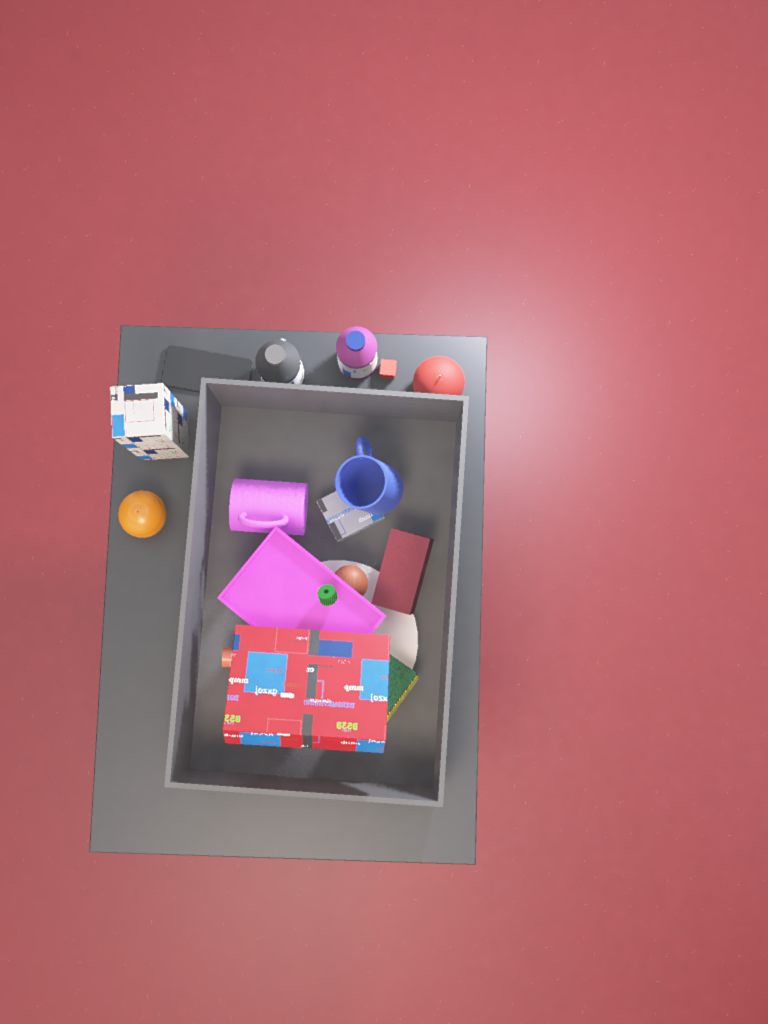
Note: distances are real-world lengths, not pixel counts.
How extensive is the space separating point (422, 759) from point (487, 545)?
0.767 metres

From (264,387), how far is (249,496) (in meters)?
0.177

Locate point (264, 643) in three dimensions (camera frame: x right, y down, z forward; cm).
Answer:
(-17.5, 19.3, 165.4)

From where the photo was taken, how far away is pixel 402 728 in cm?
179.2

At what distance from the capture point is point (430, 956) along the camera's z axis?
2366 mm

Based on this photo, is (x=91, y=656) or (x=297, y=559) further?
(x=91, y=656)

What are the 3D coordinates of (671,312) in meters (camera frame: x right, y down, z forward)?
(0.642, -0.446, 2.524)

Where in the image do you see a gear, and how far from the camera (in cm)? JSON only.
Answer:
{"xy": [327, 595], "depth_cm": 167.4}

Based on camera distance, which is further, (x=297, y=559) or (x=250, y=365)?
(x=250, y=365)

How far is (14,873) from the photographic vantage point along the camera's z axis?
2.384 m

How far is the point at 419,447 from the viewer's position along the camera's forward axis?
6.046 ft

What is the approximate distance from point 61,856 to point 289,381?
1.244 metres

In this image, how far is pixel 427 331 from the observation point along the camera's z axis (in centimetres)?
251.8

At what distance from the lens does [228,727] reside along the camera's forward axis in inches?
62.36

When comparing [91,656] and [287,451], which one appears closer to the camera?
[287,451]

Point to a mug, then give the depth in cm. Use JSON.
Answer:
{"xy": [268, 506], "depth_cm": 174.9}

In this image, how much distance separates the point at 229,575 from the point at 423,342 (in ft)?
1.630

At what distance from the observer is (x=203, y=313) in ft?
8.275

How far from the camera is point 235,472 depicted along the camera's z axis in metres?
1.838
